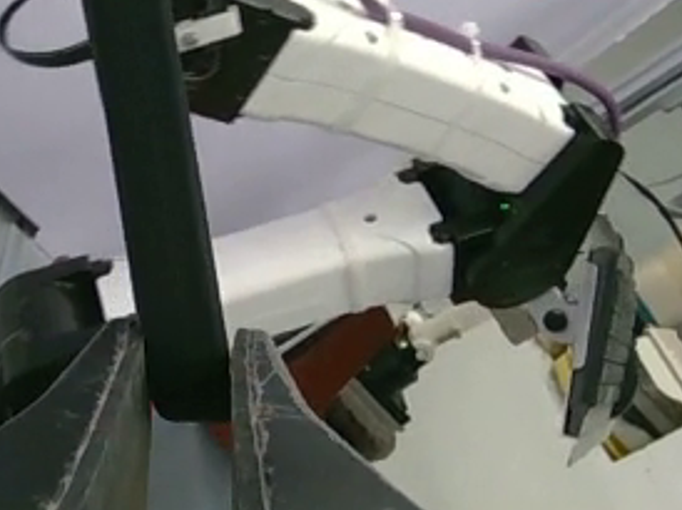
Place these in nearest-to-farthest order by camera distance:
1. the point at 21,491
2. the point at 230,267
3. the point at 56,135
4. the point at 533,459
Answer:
the point at 21,491, the point at 230,267, the point at 56,135, the point at 533,459

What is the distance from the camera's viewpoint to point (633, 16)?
906 millimetres

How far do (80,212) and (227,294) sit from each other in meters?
0.38

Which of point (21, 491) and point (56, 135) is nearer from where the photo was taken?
point (21, 491)

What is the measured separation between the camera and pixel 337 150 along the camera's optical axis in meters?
0.90

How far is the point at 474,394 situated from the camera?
3.11 metres

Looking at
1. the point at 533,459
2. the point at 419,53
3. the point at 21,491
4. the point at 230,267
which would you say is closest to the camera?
the point at 21,491

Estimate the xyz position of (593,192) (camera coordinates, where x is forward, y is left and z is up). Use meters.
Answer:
(0.532, -0.131, 0.033)

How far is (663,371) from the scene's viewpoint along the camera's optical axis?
2827 mm

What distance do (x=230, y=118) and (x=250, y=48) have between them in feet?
0.12

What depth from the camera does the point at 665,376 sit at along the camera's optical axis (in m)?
2.81

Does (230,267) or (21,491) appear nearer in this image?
(21,491)

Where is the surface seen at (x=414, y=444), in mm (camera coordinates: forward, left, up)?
(3104, -219, -585)

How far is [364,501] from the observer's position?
3.28 inches

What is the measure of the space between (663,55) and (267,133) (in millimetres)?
335

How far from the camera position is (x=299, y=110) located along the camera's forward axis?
0.43 m

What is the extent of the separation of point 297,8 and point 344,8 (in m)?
0.04

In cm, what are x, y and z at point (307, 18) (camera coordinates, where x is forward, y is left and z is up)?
(39.5, 1.4, 9.6)

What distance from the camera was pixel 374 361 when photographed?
1.59 meters

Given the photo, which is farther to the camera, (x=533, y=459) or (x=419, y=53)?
(x=533, y=459)

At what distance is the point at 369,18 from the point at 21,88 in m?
0.43

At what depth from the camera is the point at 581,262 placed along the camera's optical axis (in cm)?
78.8

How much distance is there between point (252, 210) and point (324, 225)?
37.2 centimetres
